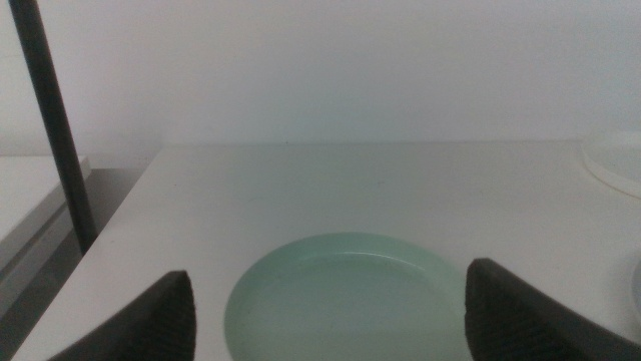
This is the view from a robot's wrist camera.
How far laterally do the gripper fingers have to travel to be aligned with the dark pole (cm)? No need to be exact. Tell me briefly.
Best guess: 24cm left.
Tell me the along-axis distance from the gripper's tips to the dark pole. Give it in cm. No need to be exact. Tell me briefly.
About 30cm, forward only.
